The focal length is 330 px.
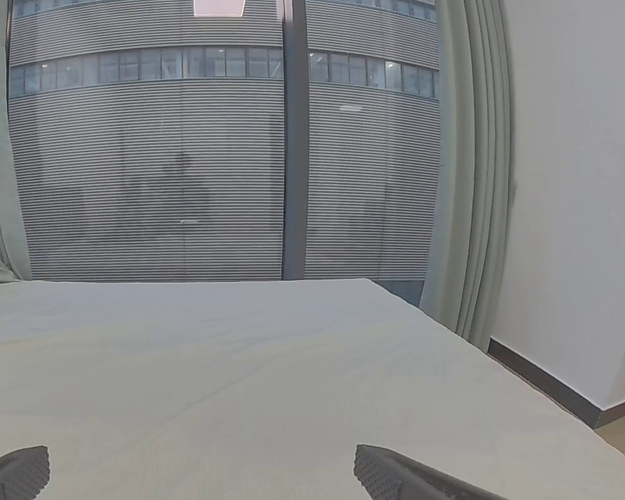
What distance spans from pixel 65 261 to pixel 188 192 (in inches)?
28.10

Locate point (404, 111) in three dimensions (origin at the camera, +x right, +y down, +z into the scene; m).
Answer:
(0.475, -0.672, 1.646)

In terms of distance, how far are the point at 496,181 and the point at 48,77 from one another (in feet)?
7.256

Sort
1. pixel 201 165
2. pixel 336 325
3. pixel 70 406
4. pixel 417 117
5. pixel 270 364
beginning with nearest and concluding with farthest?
pixel 70 406
pixel 270 364
pixel 336 325
pixel 201 165
pixel 417 117

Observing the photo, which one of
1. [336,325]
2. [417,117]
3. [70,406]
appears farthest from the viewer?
[417,117]

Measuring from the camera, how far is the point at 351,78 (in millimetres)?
1545

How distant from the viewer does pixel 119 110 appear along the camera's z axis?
130.5 centimetres

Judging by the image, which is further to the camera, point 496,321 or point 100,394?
point 496,321

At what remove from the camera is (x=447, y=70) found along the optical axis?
5.003ft

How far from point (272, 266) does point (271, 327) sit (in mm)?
736

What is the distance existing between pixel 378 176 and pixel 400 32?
761 mm

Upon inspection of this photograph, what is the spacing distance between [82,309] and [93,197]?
0.678m

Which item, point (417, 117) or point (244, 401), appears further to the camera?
point (417, 117)

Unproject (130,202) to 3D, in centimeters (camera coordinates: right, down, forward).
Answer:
(-83.1, -24.1, 138.8)

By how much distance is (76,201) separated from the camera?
4.234 ft

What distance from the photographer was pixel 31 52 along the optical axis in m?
1.093

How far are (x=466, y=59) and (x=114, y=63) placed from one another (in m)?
1.658

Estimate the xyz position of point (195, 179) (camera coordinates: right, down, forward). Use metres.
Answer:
(-0.529, -0.337, 1.479)

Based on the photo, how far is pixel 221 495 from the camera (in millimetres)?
360

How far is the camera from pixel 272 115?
155.1 centimetres

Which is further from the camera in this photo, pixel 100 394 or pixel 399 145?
pixel 399 145

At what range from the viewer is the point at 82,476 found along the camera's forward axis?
1.047 ft

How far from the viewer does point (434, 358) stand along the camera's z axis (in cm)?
85.3
